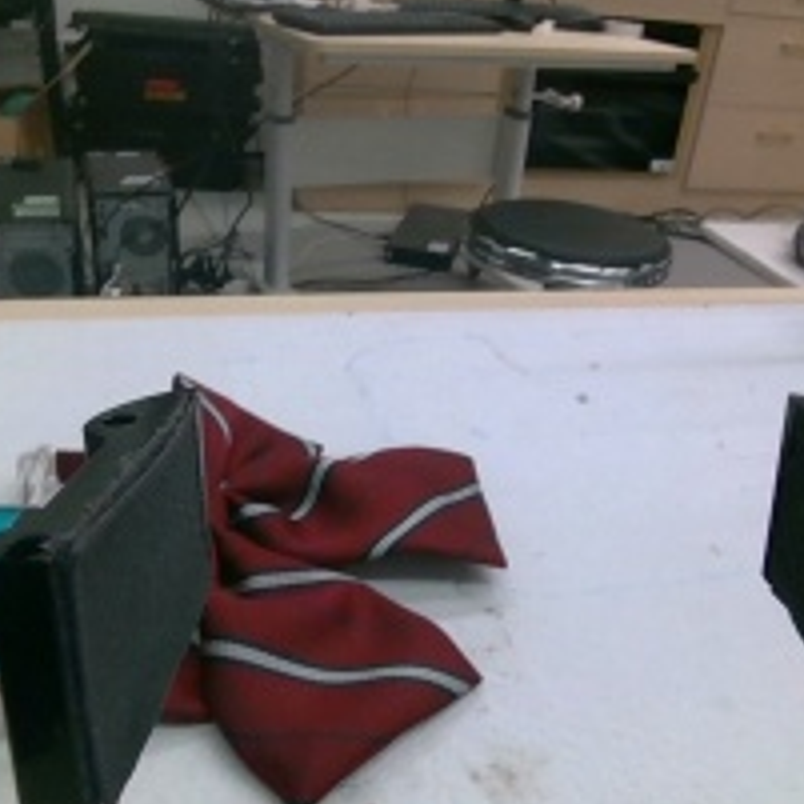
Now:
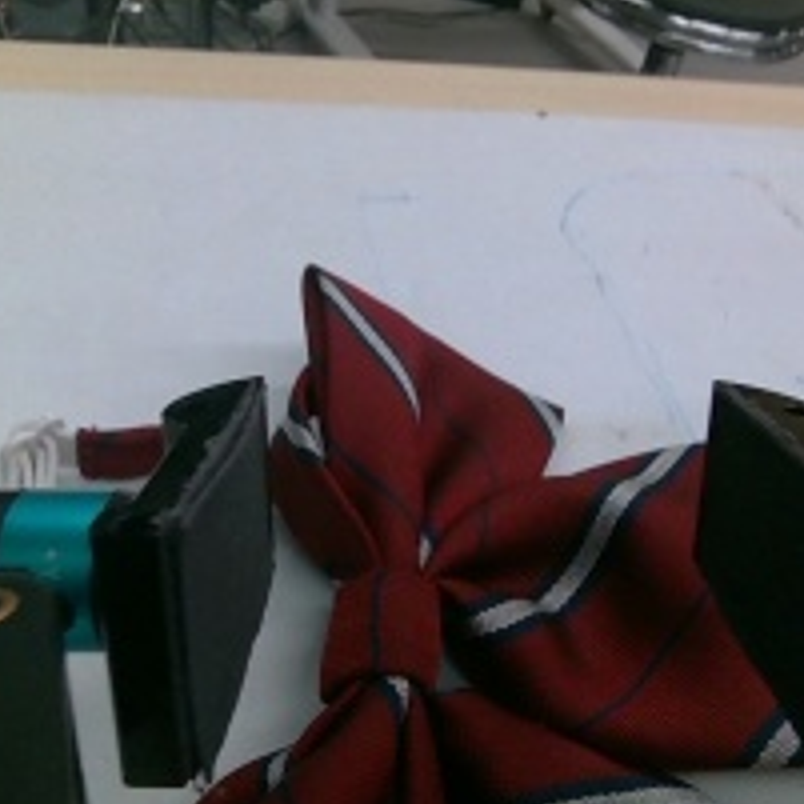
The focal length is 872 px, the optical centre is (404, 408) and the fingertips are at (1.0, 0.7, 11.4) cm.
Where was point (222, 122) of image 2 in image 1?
[148, 332]
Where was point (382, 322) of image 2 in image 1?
[218, 401]
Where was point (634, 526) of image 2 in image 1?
[334, 478]
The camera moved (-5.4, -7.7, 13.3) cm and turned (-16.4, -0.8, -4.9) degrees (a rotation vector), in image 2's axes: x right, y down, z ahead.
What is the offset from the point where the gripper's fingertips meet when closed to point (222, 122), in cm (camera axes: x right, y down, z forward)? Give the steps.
In image 1: (148, 332)
Lens distortion: small
With the camera's turn undone = (148, 332) rotated by (16.4, 0.8, 4.9) degrees = (162, 44)
Disparity in y = 44 - 122 = -78 px
Pixels from centre = 44 - 408 = -364 px
Depth = (focal length * move down - pixels from centre * move ahead) / disparity = (872 * (-7.7) - (-364) * 13.3) / (-78) = (-6714.4 - (-4841.2)) / (-78) = -1873.2 / (-78) = 24.0 cm
Right of the camera = (x - centre x) * depth / focal length = (222 - 404) * 24.0 / 872 = -5.0 cm
Down from the camera = (y - centre y) * depth / focal length = (122 - 408) * 24.0 / 872 = -7.9 cm
Offset = (right, down, depth) - fingertips = (-5.0, -7.9, 24.0) - (1.0, 0.7, 11.4) = (-6.0, -8.6, 12.6) cm
Would the fingertips close on that exact spot? no
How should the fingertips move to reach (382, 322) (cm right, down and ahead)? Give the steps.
In image 1: (218, 401)
Lens distortion: small
With the camera's turn undone = (218, 401) rotated by (16.4, 0.8, 4.9) degrees = (235, 128)
Disparity in y = 128 - 322 = -194 px
Pixels from centre = 128 - 408 = -280 px
Depth = (focal length * move down - pixels from centre * move ahead) / disparity = (872 * (-7.7) - (-280) * 13.3) / (-194) = (-6714.4 - (-3724)) / (-194) = -2990.4 / (-194) = 15.4 cm
Right of the camera = (x - centre x) * depth / focal length = (382 - 404) * 15.4 / 872 = -0.4 cm
Down from the camera = (y - centre y) * depth / focal length = (322 - 408) * 15.4 / 872 = -1.5 cm
Offset = (right, down, depth) - fingertips = (-0.4, -1.5, 15.4) - (1.0, 0.7, 11.4) = (-1.4, -2.2, 4.0) cm
Would the fingertips close on that exact spot? no
